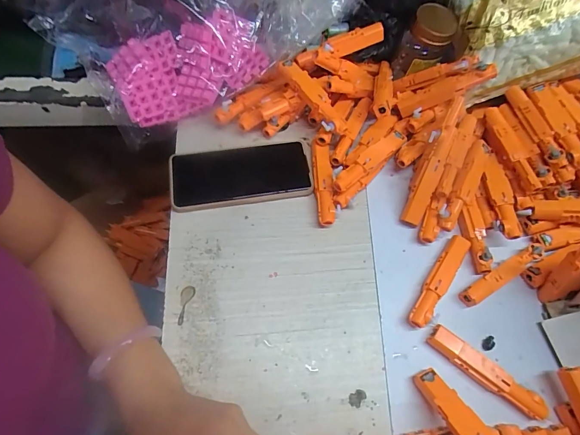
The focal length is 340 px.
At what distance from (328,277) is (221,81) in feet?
0.89

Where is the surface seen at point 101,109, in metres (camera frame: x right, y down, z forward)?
(-0.246, -0.142, 0.465)

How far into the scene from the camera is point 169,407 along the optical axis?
27.4 centimetres

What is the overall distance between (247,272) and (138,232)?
569 mm

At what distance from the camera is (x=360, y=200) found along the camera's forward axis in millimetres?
418

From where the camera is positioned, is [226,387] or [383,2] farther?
[383,2]

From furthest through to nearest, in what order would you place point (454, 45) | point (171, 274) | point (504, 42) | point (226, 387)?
1. point (454, 45)
2. point (504, 42)
3. point (171, 274)
4. point (226, 387)

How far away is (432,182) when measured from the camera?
0.39 m

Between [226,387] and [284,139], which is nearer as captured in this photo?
[226,387]

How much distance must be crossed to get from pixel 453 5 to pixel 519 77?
0.446 ft

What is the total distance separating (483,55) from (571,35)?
3.88 inches

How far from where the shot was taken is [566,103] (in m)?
0.41

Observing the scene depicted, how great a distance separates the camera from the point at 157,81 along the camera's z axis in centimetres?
43.3

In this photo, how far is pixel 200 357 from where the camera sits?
0.34m

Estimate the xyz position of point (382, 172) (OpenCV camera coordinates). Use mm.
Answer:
(123, -59, 442)

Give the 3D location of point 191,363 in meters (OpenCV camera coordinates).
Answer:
(-0.094, 0.141, 0.335)

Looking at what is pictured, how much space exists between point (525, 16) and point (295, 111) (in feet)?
1.00

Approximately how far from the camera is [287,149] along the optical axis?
0.44 m

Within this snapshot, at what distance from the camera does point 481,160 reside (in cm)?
40.1

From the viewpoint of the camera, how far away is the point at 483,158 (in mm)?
402

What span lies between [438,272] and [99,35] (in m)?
0.47

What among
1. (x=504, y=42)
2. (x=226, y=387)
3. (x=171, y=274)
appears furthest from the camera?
(x=504, y=42)

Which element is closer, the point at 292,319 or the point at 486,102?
the point at 292,319
